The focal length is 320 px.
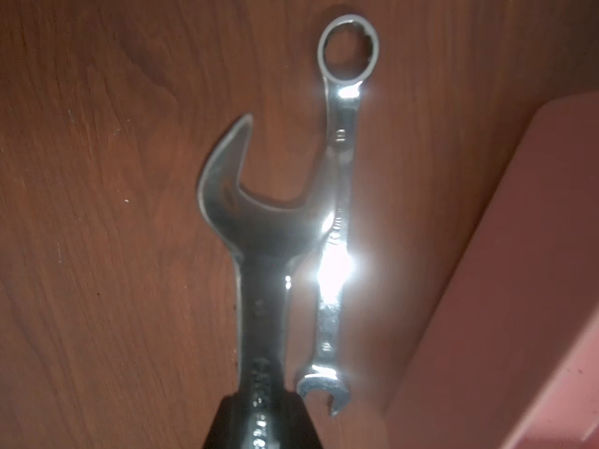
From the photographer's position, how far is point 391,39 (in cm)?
16.4

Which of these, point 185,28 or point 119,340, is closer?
point 185,28

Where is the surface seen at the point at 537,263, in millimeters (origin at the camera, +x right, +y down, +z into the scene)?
(99, 15, 145)

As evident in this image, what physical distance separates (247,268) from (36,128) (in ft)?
0.593

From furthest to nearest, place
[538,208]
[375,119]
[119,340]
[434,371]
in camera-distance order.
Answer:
1. [119,340]
2. [434,371]
3. [375,119]
4. [538,208]

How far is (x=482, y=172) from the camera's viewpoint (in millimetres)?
187

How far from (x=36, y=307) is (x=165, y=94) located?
175mm

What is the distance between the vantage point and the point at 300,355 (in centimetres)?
22.6

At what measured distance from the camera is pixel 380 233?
0.649ft

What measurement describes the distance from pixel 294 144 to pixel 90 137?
120 mm

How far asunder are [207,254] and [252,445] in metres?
0.135

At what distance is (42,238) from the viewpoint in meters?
0.192

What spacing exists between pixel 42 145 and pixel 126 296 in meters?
0.104

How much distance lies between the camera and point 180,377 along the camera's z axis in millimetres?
232

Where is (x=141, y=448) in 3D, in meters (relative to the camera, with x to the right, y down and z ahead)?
(-0.135, 0.178, 0.256)

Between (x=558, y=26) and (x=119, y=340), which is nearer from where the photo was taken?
(x=558, y=26)

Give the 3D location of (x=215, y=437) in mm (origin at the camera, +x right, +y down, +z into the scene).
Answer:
(-19, 45, 71)

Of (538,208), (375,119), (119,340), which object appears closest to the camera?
(538,208)

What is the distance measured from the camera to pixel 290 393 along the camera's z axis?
0.293 feet

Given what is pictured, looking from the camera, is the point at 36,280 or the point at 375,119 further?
the point at 36,280

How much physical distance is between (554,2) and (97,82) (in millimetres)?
234

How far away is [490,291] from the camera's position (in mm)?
169

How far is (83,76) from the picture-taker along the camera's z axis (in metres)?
0.162
